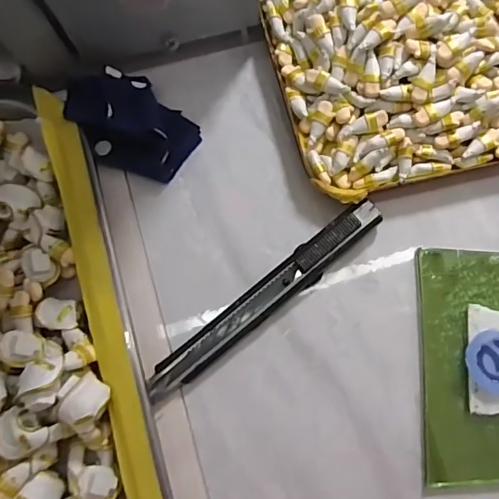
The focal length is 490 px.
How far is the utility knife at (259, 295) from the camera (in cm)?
22.4
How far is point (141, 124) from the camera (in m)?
0.22
